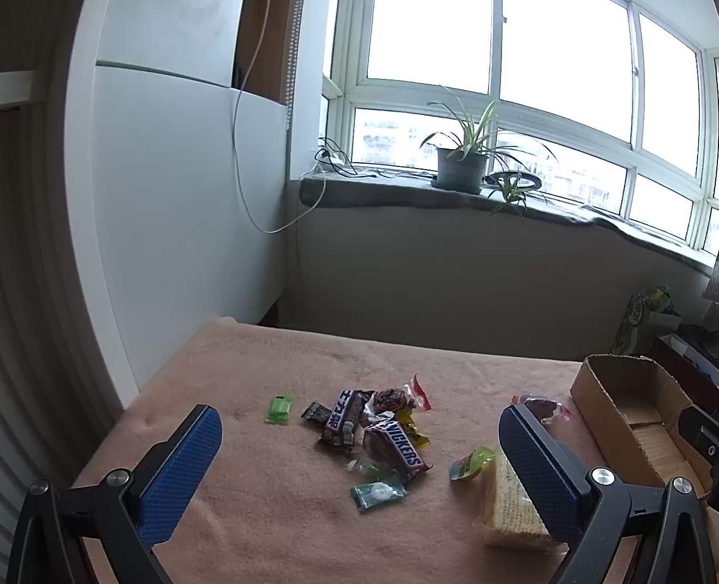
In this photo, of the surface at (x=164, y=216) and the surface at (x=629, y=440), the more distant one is the surface at (x=164, y=216).
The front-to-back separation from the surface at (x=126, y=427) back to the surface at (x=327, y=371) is 13.8 centimetres.
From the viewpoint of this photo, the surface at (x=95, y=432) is 32.3 centimetres away.
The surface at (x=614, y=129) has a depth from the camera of 124.7 centimetres.
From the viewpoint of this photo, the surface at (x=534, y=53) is 117.6 centimetres away.
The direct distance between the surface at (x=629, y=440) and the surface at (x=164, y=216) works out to 60.4 centimetres.
